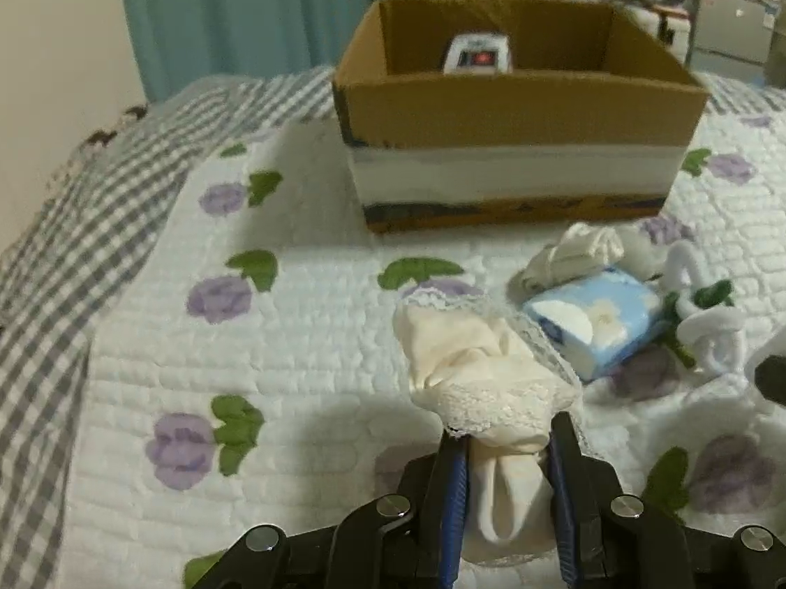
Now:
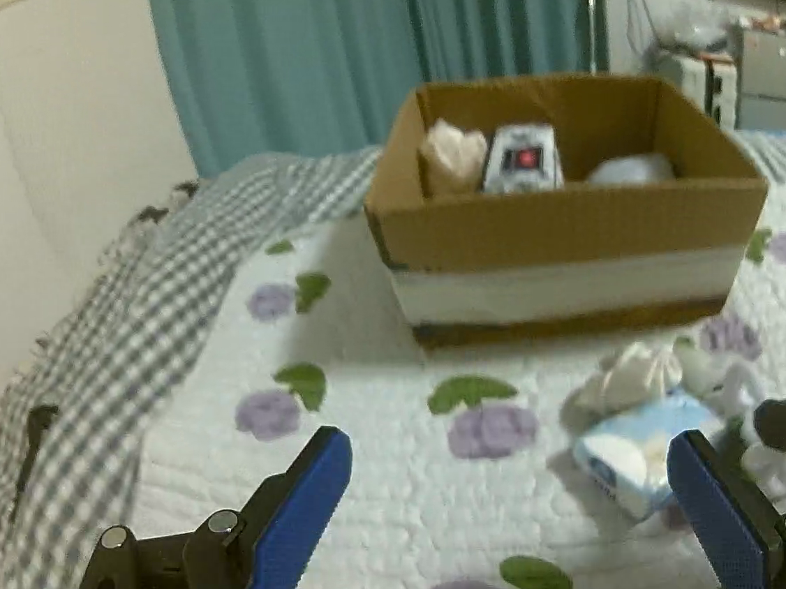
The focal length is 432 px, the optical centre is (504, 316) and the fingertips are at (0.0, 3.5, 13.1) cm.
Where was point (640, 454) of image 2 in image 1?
[586, 316]
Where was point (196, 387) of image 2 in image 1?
[147, 280]
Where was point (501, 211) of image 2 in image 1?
[459, 90]
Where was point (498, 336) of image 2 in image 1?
[446, 221]
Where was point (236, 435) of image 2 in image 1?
[187, 320]
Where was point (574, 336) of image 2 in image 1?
[520, 224]
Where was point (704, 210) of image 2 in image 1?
[648, 107]
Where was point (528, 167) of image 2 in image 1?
[483, 64]
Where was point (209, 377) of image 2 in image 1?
[160, 270]
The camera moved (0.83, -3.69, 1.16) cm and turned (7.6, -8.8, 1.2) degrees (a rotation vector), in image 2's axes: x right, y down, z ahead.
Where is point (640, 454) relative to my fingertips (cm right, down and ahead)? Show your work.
Match in image 1: (586, 316)
Lens distortion: too large to triangulate
Depth ≈ 18.3 cm
Right of the camera ≈ 6.2 cm
Down from the camera ≈ 6.3 cm
Offset = (right, down, depth) − fingertips = (6.2, 6.3, 18.3) − (0.0, 3.5, 13.1) = (6.2, 2.8, 5.2) cm
Between the fingers? no
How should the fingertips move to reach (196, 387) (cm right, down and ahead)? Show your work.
Match in image 1: (147, 280)
Lens distortion: too large to triangulate
Depth ≈ 24.0 cm
Right of the camera ≈ -21.3 cm
Down from the camera ≈ 4.9 cm
Offset = (right, down, depth) − fingertips = (-21.3, 4.9, 24.0) − (0.0, 3.5, 13.1) = (-21.3, 1.4, 10.9) cm
Between the fingers? no
